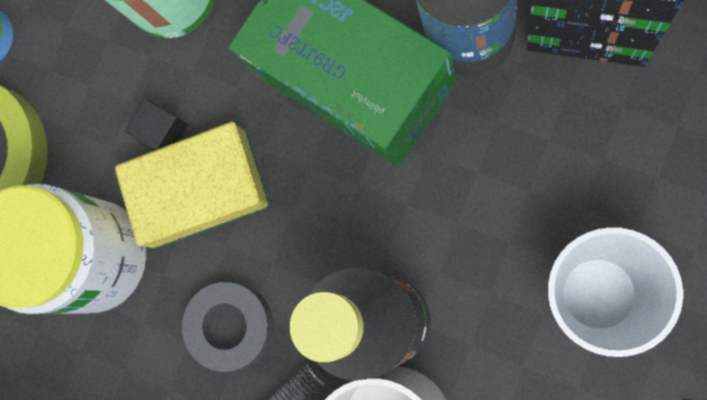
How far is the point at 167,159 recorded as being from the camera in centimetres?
62.5

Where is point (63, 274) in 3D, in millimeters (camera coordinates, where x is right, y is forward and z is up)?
(-176, 542, -45)

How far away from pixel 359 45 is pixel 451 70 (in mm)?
66

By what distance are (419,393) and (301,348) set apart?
14.5 centimetres

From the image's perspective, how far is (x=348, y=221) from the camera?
63.4 cm

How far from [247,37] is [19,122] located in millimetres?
199

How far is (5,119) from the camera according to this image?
65.8 centimetres

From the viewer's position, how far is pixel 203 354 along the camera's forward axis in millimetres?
619

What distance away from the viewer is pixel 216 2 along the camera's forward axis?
66.9 cm

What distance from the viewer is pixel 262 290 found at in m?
0.64

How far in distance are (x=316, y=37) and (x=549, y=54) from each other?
0.17 metres

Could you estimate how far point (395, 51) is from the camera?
564 millimetres

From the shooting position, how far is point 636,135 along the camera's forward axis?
2.005 ft

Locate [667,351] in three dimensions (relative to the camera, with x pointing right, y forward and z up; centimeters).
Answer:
(20.0, 59.2, -9.7)

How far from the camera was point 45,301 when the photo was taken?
0.55 m

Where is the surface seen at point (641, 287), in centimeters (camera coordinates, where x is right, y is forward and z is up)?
(18.0, 57.9, -5.5)

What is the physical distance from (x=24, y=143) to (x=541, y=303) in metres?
0.39
